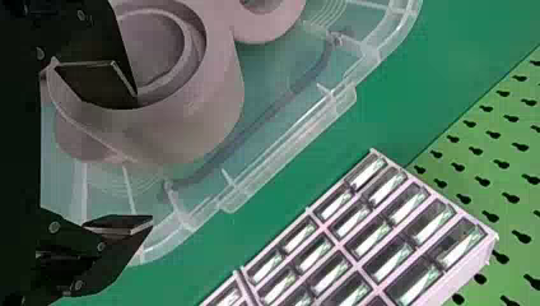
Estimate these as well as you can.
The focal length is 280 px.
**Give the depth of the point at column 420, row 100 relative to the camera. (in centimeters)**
50.6 cm

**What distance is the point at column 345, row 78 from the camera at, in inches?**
7.6 in

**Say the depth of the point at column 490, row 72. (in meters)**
0.576 m

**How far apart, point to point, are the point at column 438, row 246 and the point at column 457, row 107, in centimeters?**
35.7 cm

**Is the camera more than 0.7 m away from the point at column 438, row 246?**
nope

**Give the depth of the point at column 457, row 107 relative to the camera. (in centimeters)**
58.7 cm

